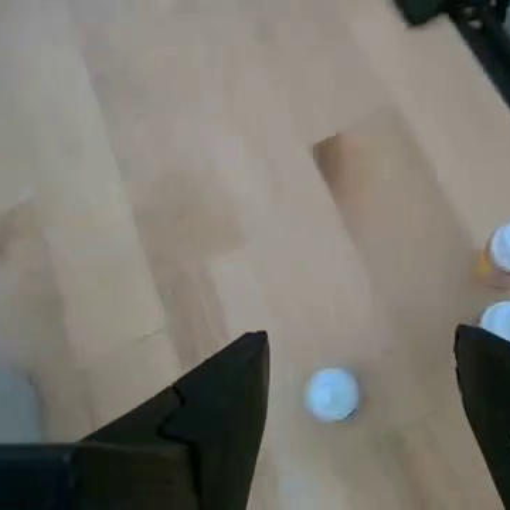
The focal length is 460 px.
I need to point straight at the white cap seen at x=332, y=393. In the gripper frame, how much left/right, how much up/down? left 0.2 inches and down 1.4 inches
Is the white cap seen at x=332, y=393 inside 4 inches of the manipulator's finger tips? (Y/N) Y
